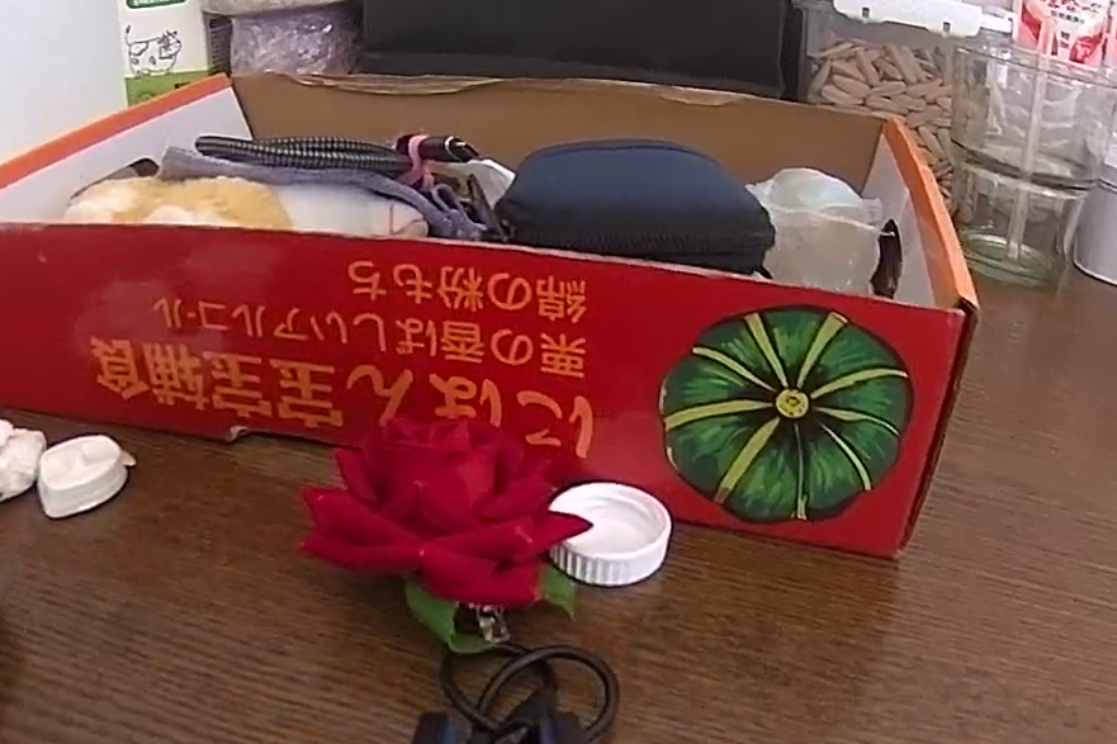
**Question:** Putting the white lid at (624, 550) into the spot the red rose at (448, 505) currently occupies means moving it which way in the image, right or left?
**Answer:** left

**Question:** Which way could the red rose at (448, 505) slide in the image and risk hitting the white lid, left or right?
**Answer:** right

